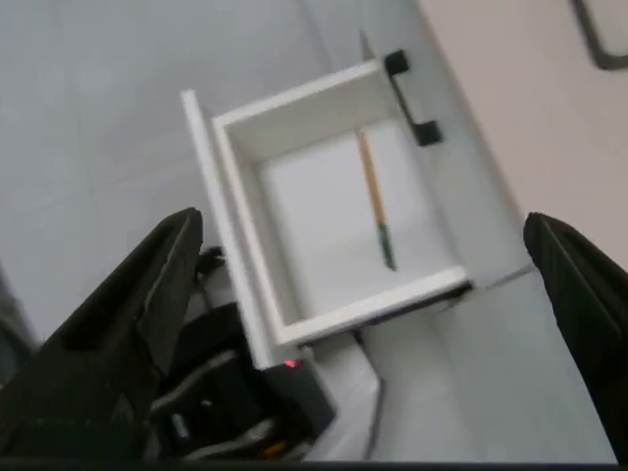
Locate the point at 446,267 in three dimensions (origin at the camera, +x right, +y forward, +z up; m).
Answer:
(0.194, 0.610, -0.047)

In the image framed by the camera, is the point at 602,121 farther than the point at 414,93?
No

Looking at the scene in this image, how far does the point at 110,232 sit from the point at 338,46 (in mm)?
757

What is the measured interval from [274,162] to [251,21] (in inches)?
25.40

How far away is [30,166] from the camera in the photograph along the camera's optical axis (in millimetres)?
1223

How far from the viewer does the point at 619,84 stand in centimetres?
22.3

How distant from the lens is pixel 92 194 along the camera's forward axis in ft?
3.814

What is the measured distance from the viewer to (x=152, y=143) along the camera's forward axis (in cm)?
114.9

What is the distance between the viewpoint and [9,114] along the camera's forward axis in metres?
1.275

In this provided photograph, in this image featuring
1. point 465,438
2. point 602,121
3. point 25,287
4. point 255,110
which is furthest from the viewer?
point 25,287

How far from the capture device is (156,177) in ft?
3.695

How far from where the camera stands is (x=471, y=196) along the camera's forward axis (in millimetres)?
334

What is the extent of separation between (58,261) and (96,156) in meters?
0.296

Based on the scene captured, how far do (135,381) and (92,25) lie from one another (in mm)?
1483

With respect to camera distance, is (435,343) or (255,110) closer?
(255,110)

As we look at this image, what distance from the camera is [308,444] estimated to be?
2.530 ft

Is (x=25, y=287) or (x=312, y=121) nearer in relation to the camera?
(x=312, y=121)

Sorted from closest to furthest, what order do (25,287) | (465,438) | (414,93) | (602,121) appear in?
(602,121), (414,93), (465,438), (25,287)

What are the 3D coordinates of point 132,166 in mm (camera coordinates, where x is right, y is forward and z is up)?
(-477, 1149, 182)

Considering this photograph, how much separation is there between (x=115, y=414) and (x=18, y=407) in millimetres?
16

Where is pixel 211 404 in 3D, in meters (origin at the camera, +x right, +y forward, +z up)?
(-0.187, 0.791, -0.311)

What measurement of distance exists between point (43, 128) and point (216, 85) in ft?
1.734

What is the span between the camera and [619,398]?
79 mm
